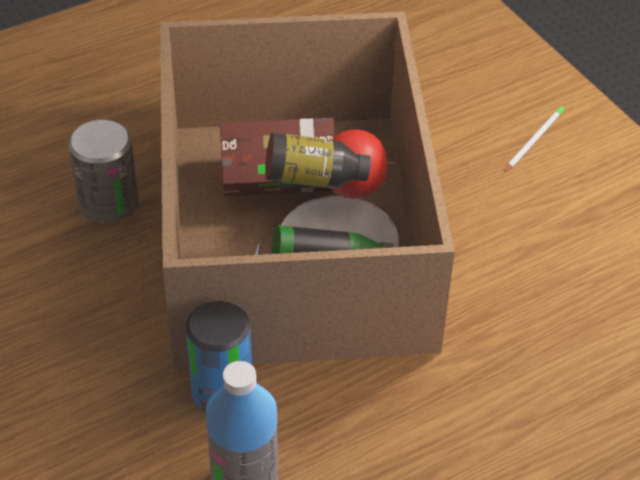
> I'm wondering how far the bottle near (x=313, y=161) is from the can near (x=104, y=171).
about 0.26 m
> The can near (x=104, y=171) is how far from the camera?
about 1.57 m
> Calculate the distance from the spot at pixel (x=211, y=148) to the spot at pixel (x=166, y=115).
about 0.21 m
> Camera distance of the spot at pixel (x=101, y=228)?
about 1.63 m
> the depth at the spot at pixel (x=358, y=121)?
about 1.77 m
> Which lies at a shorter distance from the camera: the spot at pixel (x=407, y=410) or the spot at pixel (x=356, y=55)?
the spot at pixel (x=407, y=410)
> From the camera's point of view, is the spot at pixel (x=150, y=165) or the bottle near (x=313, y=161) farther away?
the spot at pixel (x=150, y=165)
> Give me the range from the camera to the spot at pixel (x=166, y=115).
about 1.52 m
